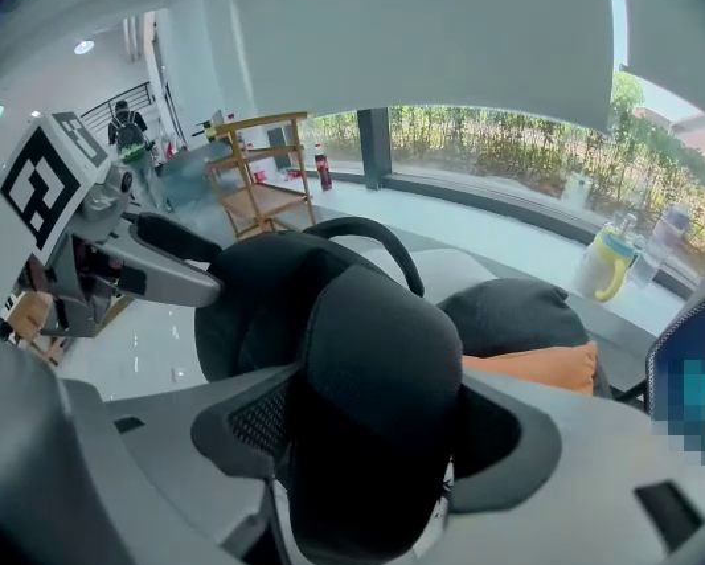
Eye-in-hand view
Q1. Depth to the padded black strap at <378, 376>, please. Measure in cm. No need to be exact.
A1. 8 centimetres

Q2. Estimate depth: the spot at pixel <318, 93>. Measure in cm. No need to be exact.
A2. 74 centimetres

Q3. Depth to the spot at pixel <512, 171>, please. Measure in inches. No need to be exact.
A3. 23 inches

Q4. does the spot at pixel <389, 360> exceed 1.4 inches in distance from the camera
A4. Yes

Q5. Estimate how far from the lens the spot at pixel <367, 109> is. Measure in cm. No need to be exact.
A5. 68 centimetres

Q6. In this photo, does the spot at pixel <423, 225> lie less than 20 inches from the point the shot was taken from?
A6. No

